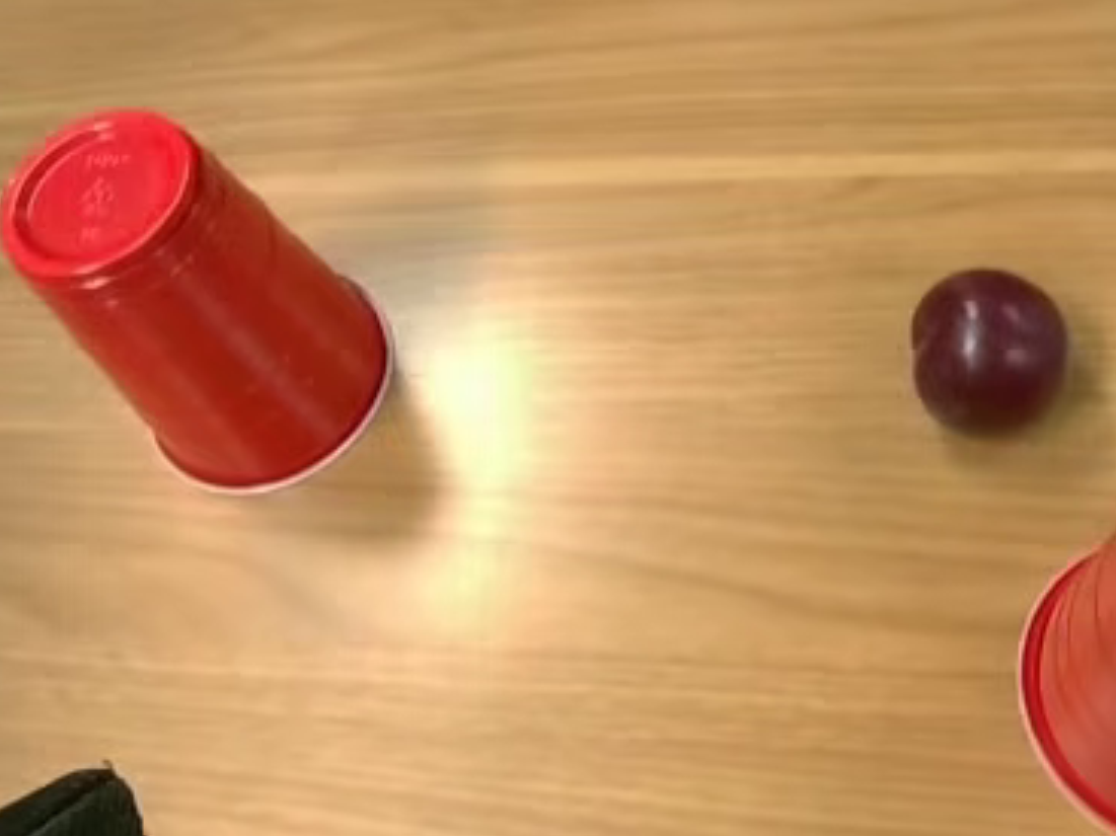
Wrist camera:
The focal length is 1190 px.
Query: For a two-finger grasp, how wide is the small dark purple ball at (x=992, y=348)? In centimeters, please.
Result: 4.9 centimeters or so.
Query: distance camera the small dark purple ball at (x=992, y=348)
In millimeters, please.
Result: It's 363 millimeters away.
